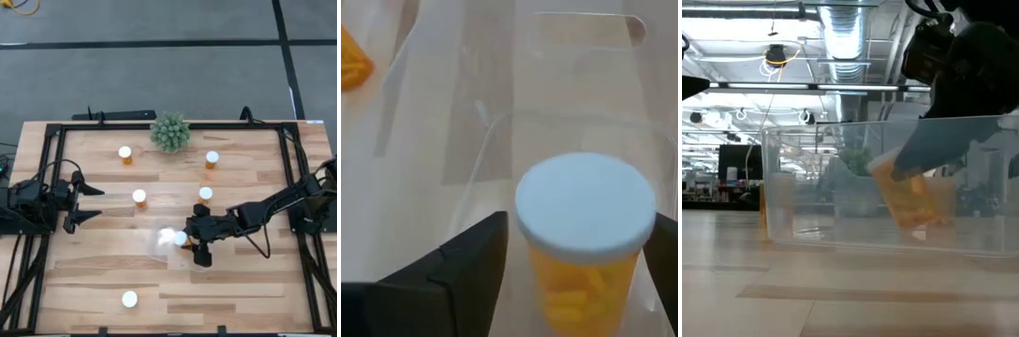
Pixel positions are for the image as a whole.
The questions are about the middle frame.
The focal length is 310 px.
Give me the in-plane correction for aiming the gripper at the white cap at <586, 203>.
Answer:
Jog 0.1 centimeters right and 1.4 centimeters up.
